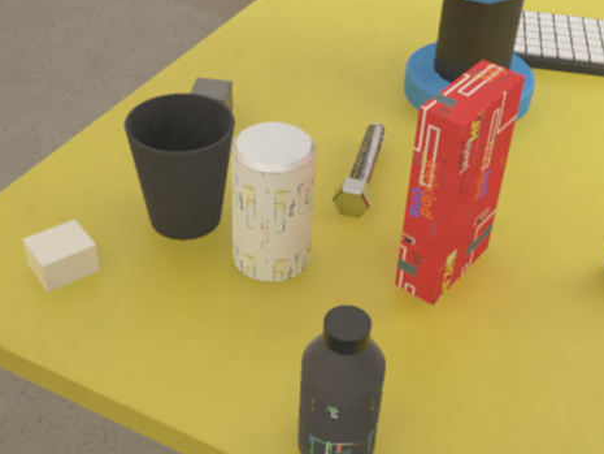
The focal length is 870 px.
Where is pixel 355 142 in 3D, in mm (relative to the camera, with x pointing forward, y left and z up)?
(893, -55, 87)

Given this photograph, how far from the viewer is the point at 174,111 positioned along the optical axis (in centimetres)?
76.6

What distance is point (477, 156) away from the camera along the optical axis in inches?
25.55

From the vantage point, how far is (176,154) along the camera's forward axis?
69.2 cm

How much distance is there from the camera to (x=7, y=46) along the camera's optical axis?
2667 mm

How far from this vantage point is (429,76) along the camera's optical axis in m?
0.932

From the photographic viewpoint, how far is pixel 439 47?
0.919 m

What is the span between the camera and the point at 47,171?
2.751ft

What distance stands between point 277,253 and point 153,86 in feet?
1.116

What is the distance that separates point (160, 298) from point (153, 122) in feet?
0.513

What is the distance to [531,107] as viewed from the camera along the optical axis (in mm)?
957

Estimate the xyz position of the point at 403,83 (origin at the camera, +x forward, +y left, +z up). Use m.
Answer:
(0.985, -0.116, 0.164)

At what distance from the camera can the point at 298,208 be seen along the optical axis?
0.686 m

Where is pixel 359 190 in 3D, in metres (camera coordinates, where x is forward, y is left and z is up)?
(0.781, -0.052, 0.033)
